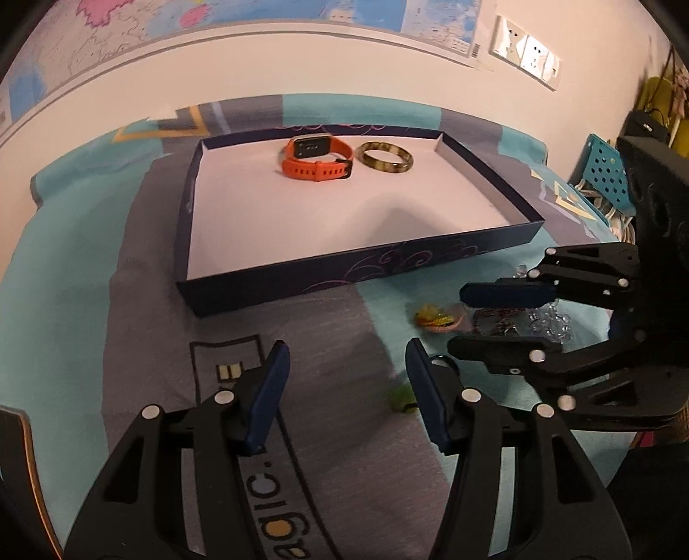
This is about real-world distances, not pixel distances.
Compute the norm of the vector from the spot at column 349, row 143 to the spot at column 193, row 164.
Roughly 16.5cm.
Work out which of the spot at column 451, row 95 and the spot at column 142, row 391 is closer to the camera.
The spot at column 142, row 391.
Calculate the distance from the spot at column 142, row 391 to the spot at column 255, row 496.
Roughly 7.7cm.
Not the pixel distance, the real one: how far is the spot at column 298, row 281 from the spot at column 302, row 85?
Roughly 30.0cm.
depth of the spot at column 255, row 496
Roughly 8.1cm.
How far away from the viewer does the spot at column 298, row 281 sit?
Roughly 13.9cm.
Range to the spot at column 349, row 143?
Roughly 26.6cm.
